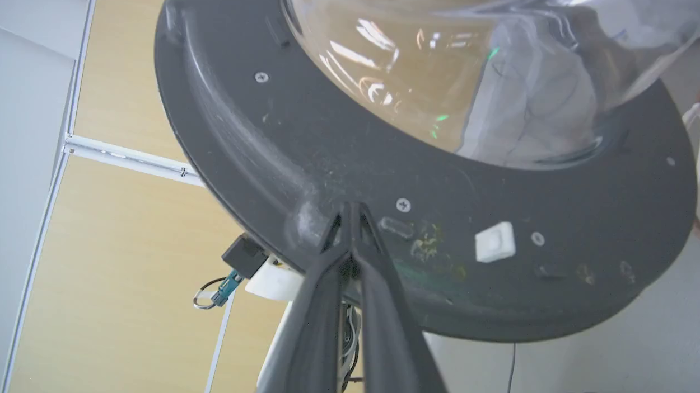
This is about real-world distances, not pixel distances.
line length point 136,102 to point 99,145: 0.226 metres
line length point 77,67 to point 109,130: 0.267 metres
line length point 137,166 to point 131,139: 0.117 metres
depth at point 131,139: 1.092 metres
depth reading for point 137,166: 1.090 metres
point 140,344 or point 109,130 farther away: point 109,130
distance camera to point 99,145: 1.067 metres
point 77,67 z-depth: 1.016 metres
